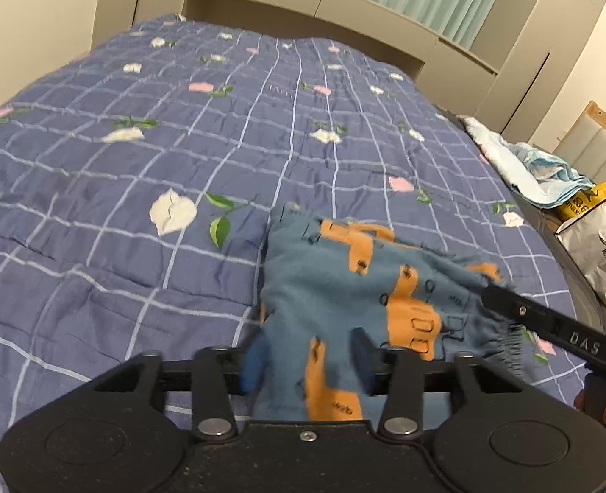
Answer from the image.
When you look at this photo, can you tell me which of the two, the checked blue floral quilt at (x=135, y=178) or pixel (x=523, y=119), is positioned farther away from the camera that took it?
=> pixel (x=523, y=119)
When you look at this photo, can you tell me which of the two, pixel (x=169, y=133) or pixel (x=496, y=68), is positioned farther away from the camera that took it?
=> pixel (x=496, y=68)
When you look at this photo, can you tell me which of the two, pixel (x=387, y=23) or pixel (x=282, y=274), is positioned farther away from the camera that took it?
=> pixel (x=387, y=23)
